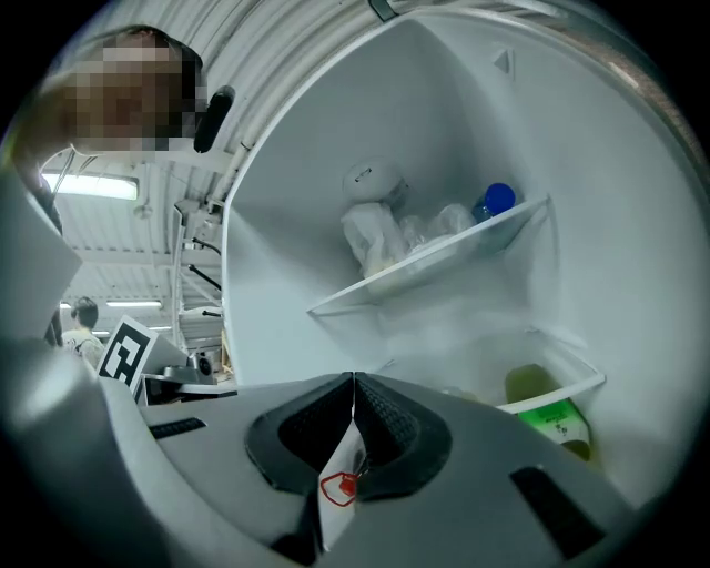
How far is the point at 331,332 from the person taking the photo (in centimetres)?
36.4

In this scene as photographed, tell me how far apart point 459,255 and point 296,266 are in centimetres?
32.0

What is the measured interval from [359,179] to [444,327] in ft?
1.37

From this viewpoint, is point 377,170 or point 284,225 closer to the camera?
point 377,170

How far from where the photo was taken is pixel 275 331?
27.1cm

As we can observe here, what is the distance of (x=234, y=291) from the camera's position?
23.9 centimetres

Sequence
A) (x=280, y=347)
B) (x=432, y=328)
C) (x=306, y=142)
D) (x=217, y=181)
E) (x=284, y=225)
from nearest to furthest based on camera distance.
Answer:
(x=306, y=142) < (x=280, y=347) < (x=284, y=225) < (x=432, y=328) < (x=217, y=181)

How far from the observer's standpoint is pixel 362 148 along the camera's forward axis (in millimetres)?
229

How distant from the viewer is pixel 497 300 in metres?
0.34

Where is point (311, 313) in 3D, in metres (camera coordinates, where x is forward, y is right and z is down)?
(0.339, -0.088, 0.053)

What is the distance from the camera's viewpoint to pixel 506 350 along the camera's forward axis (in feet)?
1.06

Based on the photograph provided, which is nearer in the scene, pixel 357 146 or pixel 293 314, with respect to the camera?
pixel 357 146

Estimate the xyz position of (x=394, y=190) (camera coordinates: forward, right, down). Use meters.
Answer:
(0.333, 0.088, -0.214)

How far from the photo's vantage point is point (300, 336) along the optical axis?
303 millimetres

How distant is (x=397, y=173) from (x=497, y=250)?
28.2 centimetres

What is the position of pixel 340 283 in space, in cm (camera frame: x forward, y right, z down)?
(44.7, -3.8, -1.1)

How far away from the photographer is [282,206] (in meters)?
0.30

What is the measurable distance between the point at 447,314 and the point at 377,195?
0.35 m

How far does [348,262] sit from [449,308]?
0.32m

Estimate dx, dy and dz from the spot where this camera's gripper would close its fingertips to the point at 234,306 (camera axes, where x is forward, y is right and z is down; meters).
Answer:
(0.125, -0.180, -0.023)

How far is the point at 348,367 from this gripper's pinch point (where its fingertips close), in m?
0.29

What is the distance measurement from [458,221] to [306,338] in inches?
13.18

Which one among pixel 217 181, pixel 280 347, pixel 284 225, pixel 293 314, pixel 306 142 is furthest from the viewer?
pixel 217 181

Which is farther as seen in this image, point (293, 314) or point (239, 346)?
point (293, 314)

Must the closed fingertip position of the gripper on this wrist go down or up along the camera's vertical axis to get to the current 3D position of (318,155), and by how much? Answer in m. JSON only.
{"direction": "up", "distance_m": 0.265}

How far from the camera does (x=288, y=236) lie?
0.36m

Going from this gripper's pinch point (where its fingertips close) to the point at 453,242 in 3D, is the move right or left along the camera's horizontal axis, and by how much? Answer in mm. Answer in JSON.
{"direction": "right", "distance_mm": 119}
